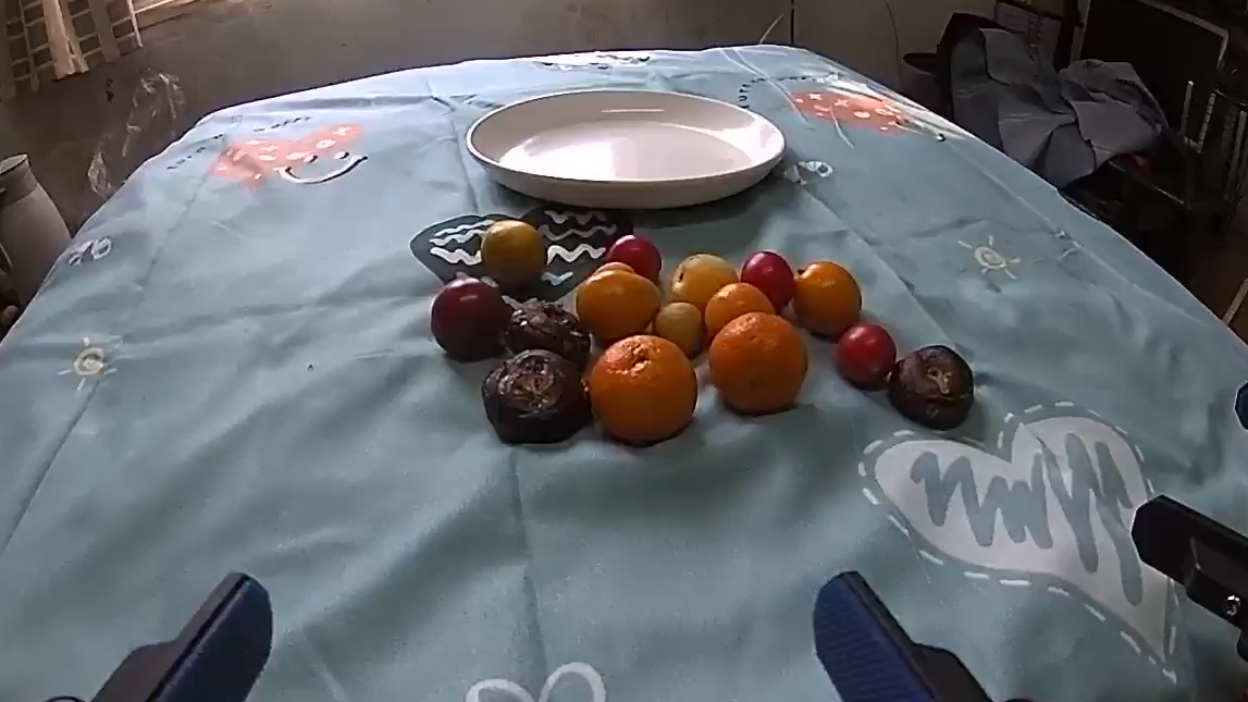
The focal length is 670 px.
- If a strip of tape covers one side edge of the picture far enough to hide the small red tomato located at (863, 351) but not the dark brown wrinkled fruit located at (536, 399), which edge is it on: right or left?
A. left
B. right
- B
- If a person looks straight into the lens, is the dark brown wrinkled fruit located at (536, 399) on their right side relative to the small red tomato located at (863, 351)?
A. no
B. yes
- B
